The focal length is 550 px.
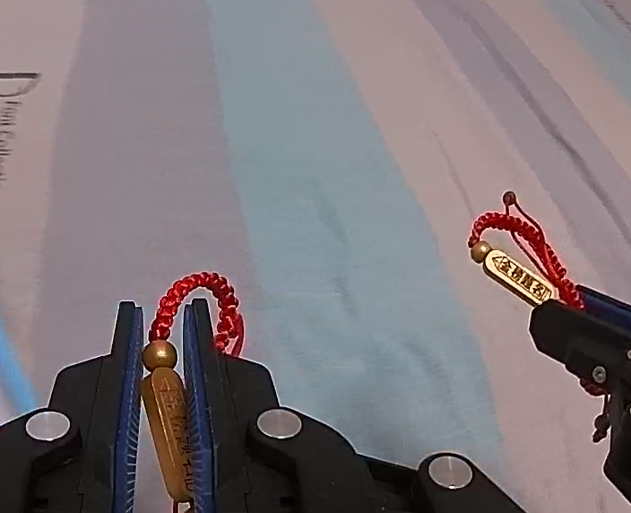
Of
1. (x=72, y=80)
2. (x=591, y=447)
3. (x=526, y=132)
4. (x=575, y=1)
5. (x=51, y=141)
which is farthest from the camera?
(x=575, y=1)

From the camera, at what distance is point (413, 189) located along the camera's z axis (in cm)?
45.6

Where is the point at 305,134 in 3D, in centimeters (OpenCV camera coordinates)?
(-0.7, -10.6, 47.7)

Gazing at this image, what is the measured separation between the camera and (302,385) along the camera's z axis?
0.331 meters

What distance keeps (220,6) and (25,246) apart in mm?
399

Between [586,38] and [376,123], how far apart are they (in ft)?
1.614

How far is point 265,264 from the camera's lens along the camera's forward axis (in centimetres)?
38.1

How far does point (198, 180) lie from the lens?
16.51 inches

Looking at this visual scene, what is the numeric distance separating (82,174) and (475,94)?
414 millimetres

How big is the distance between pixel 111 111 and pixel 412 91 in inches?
12.00

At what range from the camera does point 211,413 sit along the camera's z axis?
0.085m

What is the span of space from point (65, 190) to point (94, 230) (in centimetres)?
4.9

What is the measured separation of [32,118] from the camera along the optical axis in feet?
1.414

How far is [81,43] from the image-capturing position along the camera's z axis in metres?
0.516

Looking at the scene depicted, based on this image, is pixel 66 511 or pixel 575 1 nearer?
pixel 66 511

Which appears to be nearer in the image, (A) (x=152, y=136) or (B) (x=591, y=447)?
(B) (x=591, y=447)

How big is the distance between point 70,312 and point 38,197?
0.110 metres

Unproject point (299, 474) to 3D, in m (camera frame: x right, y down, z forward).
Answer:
(-0.001, 0.030, 0.072)

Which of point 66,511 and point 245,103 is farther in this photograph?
point 245,103

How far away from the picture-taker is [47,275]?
33.5 cm

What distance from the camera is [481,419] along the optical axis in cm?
33.9

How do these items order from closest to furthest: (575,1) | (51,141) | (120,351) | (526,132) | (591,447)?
(120,351), (591,447), (51,141), (526,132), (575,1)

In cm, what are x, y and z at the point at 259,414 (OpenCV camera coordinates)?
(-0.8, 2.5, 8.3)
